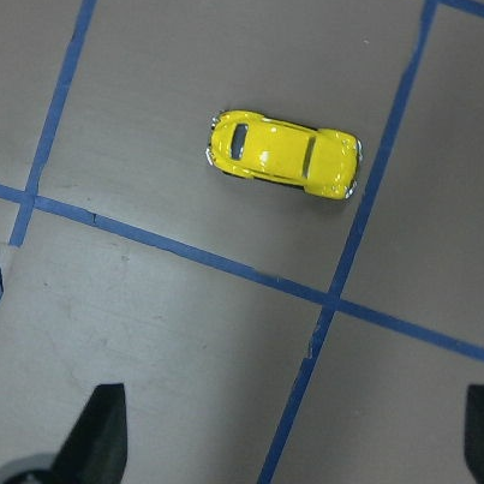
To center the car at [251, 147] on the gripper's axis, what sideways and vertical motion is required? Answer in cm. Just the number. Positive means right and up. [-1.0, +6.9]
